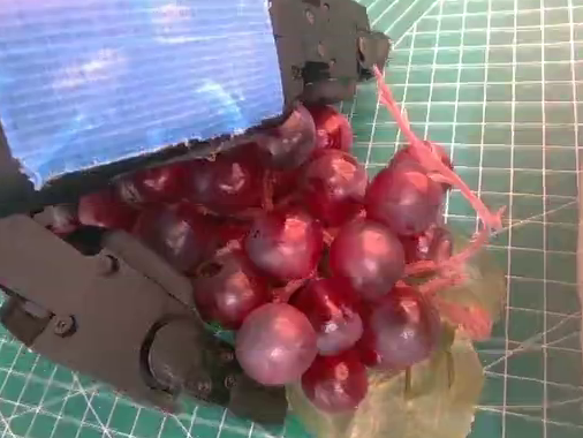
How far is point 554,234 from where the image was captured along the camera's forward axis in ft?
0.445

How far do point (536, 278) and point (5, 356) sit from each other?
0.600ft

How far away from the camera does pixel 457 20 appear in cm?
19.4

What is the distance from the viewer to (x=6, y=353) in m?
0.162

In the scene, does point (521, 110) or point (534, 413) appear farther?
point (521, 110)

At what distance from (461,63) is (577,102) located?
44 mm

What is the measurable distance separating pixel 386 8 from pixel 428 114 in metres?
0.068

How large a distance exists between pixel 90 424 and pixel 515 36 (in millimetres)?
209

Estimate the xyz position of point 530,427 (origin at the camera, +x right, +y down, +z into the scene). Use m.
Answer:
(0.060, 0.052, 0.111)

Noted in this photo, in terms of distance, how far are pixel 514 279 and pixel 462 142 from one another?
2.11 inches

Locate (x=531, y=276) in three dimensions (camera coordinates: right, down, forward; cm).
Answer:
(7.0, 1.7, 13.1)

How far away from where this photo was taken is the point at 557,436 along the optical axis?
10.9 cm

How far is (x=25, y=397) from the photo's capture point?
0.494 ft

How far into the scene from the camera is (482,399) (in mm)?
117

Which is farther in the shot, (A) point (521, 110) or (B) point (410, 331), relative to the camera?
(A) point (521, 110)

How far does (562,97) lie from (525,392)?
0.340 feet

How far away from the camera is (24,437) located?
0.471 ft

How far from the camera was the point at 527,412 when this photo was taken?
113 mm

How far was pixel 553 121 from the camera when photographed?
156 millimetres

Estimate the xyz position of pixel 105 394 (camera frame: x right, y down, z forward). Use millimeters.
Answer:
(-62, 58, 145)
